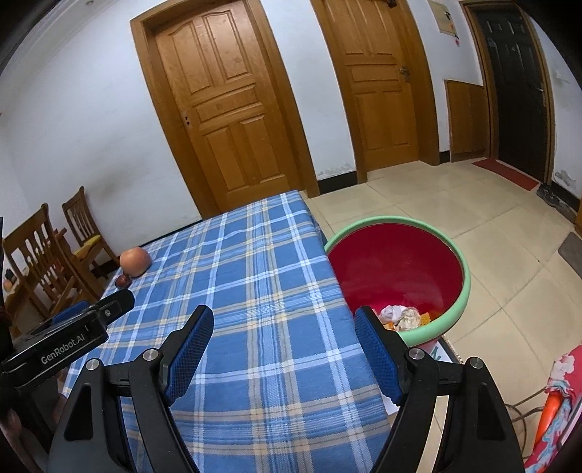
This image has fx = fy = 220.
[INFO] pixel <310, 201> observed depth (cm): 177
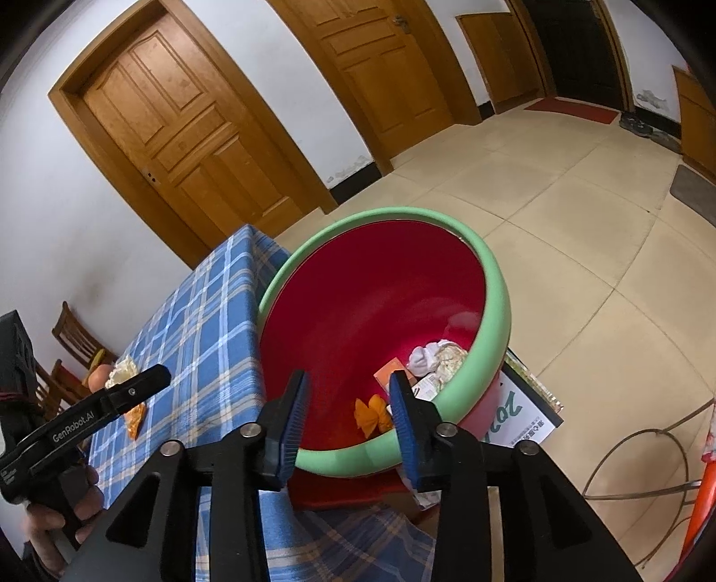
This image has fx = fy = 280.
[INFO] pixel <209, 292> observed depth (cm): 35
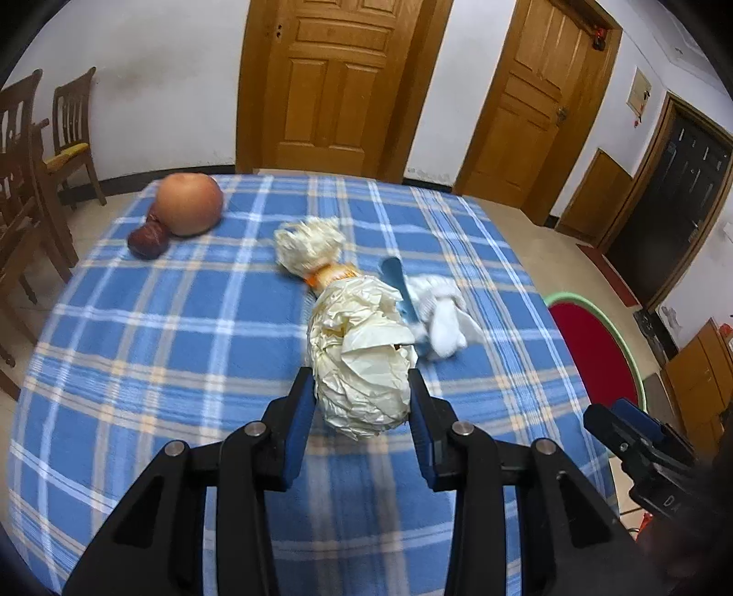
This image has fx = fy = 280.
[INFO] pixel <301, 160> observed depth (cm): 159
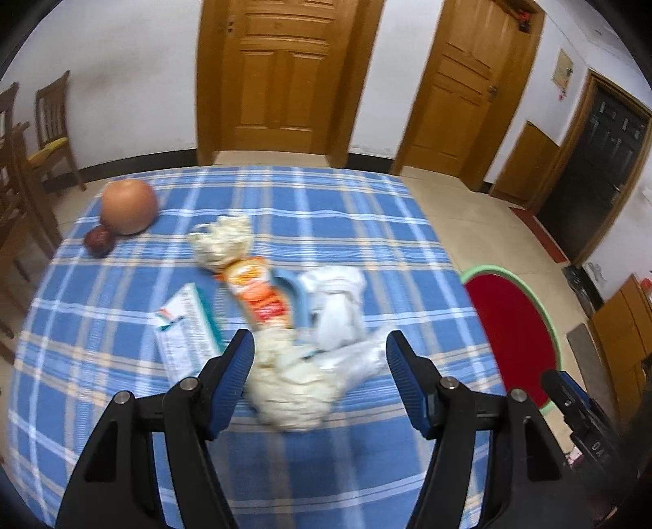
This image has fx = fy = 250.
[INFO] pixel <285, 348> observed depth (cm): 13
